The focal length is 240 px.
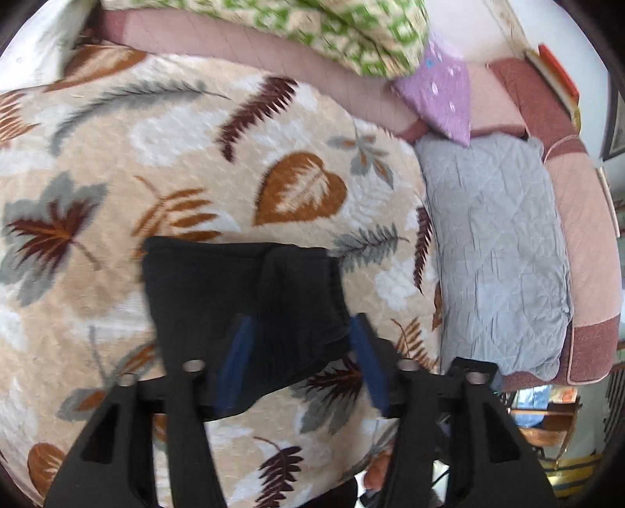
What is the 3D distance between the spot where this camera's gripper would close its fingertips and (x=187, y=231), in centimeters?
16.0

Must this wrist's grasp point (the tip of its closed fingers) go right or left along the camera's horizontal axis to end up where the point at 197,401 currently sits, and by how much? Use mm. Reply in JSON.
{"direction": "left", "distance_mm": 33}

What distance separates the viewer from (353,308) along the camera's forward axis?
0.32 meters

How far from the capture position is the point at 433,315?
1.396 ft

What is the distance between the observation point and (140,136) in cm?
20.6

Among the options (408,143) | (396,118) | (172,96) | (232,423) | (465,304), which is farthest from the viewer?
(408,143)

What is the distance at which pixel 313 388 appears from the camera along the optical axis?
25.9cm

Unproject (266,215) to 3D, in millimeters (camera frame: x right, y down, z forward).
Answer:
(-40, -47, 276)

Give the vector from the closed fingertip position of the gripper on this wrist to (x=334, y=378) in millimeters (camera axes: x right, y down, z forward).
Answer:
(43, 121, 146)

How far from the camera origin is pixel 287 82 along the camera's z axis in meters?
0.33

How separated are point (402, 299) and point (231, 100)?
0.41 m

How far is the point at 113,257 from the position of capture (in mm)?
177

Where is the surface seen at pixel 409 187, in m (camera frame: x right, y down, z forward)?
(0.235, -0.149, 0.466)

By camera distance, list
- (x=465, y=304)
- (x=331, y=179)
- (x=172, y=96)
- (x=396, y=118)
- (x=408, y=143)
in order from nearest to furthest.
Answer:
(x=172, y=96), (x=331, y=179), (x=465, y=304), (x=396, y=118), (x=408, y=143)

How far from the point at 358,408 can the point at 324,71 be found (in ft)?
1.77

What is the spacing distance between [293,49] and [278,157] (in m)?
0.20

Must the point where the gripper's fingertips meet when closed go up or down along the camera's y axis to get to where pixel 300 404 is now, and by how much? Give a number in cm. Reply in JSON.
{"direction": "down", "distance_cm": 13.9}

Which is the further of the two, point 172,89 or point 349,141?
point 349,141

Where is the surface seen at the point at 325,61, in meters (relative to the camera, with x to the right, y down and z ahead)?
(0.042, -0.331, 0.308)

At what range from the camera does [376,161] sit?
42.7cm

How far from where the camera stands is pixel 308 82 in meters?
0.35

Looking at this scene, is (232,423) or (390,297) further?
(390,297)

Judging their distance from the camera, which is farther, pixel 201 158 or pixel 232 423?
pixel 201 158

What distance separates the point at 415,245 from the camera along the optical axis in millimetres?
431

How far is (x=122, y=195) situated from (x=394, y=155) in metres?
0.51

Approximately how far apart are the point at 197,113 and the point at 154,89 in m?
0.08

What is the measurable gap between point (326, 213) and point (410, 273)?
7.96 inches
